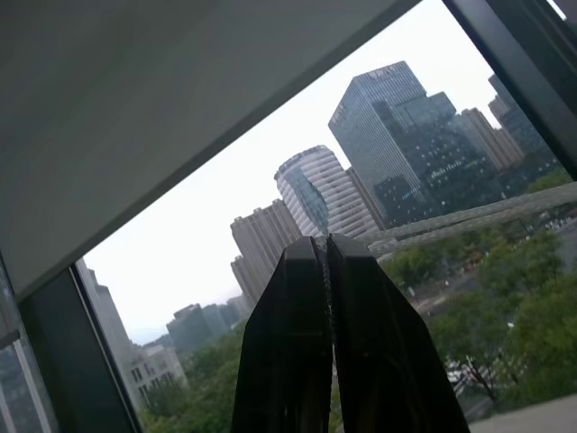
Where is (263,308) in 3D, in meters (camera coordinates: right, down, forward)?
(-0.005, 0.018, 0.071)

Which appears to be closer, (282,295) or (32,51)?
(282,295)

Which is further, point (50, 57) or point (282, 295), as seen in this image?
point (50, 57)

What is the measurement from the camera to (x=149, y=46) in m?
0.793

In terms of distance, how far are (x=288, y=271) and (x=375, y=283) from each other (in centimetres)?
1.8

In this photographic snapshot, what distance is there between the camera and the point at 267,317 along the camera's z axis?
6.9 cm

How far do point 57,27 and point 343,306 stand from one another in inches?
40.87

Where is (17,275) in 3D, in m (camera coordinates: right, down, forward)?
(-0.696, 0.147, 0.903)

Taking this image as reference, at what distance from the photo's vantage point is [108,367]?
3.158ft

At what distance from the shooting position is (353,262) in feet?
0.259

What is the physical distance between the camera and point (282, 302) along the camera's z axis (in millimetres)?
69

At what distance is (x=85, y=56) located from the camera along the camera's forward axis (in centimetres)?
81.7

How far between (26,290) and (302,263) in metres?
1.065

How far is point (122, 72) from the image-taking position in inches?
31.72

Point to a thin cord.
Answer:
[326, 280]

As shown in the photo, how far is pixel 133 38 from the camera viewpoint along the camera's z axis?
0.797 meters

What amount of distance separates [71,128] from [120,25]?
263 millimetres
